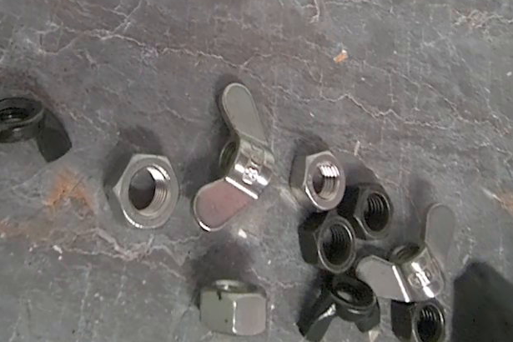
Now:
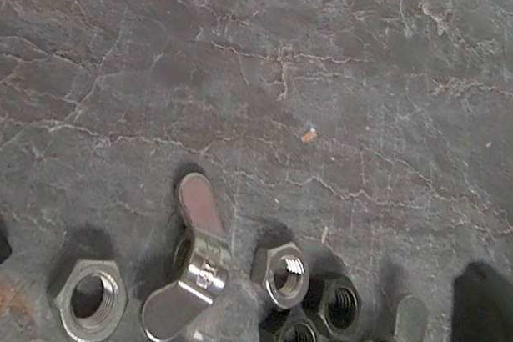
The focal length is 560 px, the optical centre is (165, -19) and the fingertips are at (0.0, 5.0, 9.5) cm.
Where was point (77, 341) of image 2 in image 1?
[135, 227]
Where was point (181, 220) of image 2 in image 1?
[225, 125]
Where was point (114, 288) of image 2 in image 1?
[167, 180]
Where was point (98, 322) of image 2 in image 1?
[154, 210]
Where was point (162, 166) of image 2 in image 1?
[205, 77]
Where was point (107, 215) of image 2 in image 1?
[156, 119]
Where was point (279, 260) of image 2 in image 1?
[316, 166]
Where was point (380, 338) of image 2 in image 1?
[412, 243]
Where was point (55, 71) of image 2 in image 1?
out of view
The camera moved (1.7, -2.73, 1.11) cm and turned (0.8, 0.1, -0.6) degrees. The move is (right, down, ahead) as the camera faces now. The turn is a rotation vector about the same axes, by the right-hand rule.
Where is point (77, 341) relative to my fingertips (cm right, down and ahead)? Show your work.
In image 1: (135, 227)
Lens distortion: small
Corrected for the turn = (135, 227) rotated by (-0.8, -0.1, 0.6) degrees = (131, 236)
Shift in y = 236 - 341 = -105 px
Pixels from centre = 236 - (-19) = 255 px
Depth = (focal length · move down - pixels from centre · move ahead) / shift = (560 · (-2.73) - 255 · 1.11) / (-105) = (-1528.8 - 283.05) / (-105) = -1811.85 / (-105) = 17.3 cm
Right of the camera ≈ -2.7 cm
Down from the camera ≈ 10.5 cm
Offset = (right, down, depth) - fingertips = (-2.7, 10.5, 17.3) - (0.0, 5.0, 9.5) = (-2.7, 5.5, 7.8) cm
If I closed now, would that point be between the fingertips? no
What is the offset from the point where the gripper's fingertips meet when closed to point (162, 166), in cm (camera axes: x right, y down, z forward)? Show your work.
In image 1: (205, 77)
Lens distortion: small, but non-square pixels can throw off triangulation
Estimated depth ≈ 22.0 cm
Right of the camera ≈ -0.1 cm
Down from the camera ≈ 6.8 cm
Offset = (right, down, depth) - fingertips = (-0.1, 6.8, 22.0) - (0.0, 5.0, 9.5) = (-0.1, 1.8, 12.5) cm
If I closed now, would that point be between the fingertips? no
